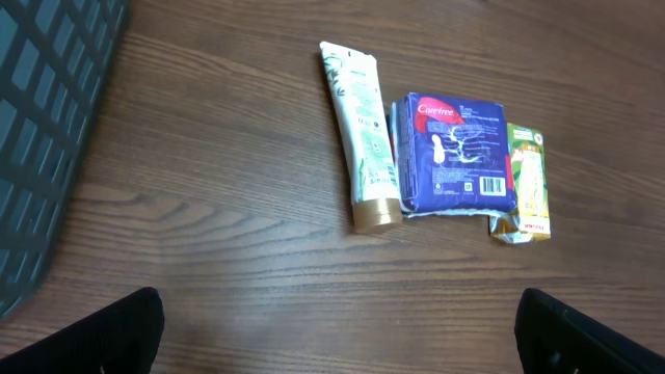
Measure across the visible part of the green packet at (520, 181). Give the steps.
True size ≈ 13.6 cm
Edge pixels: (520, 126), (520, 242)
Apparent size = 242 − 126 = 116 px
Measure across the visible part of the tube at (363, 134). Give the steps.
True size ≈ 4.9 cm
Edge pixels: (342, 138), (387, 130)
Apparent size = √((387 − 342)² + (138 − 130)²) = 46 px
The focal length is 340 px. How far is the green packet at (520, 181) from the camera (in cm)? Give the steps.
Depth = focal length × true size ÷ apparent size = 340 × 13.6 ÷ 116 = 39.9 cm
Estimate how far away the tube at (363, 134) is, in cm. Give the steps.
Depth = focal length × true size ÷ apparent size = 340 × 4.9 ÷ 46 = 36.2 cm
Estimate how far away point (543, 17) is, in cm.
51.8
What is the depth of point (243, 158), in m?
0.34
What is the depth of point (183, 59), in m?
0.35
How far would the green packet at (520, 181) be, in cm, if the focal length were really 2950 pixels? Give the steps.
Depth = focal length × true size ÷ apparent size = 2950 × 13.6 ÷ 116 = 345.9 cm
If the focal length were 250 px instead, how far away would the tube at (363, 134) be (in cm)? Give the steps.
Depth = focal length × true size ÷ apparent size = 250 × 4.9 ÷ 46 = 26.6 cm
